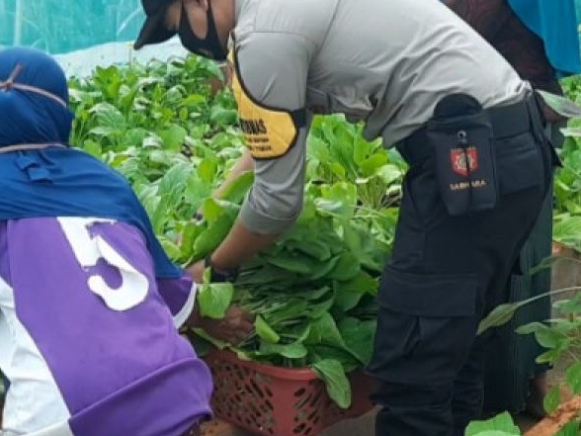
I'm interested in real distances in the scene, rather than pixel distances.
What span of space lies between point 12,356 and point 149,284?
303mm

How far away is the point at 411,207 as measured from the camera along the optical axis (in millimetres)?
2740

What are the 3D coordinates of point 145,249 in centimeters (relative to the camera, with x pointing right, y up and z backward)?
(-29, -6, -238)

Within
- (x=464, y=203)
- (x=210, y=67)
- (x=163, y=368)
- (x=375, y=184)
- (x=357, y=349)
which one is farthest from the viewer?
(x=210, y=67)

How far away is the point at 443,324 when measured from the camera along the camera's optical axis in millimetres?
2681

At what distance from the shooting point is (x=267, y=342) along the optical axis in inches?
117

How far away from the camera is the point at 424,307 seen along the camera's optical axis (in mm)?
2685

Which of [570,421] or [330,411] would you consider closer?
[570,421]

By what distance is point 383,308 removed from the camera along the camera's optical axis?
9.06 feet

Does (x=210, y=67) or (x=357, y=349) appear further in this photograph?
(x=210, y=67)

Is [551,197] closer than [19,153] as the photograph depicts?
No

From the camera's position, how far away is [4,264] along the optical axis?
2150 millimetres

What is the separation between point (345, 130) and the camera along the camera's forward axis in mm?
4396

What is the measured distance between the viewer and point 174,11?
2731 mm

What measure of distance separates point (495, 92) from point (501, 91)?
0.08 ft

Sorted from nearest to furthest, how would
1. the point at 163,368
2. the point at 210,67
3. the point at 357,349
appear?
the point at 163,368 < the point at 357,349 < the point at 210,67

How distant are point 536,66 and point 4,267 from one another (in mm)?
1879

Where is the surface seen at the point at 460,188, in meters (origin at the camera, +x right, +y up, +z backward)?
(0.37, 0.06, -2.61)

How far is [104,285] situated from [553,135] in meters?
1.81

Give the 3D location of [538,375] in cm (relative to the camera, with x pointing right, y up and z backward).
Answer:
(74, -47, -363)

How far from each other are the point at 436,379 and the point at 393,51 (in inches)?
29.1

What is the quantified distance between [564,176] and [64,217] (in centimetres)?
275

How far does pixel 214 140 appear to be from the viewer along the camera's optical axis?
496 cm
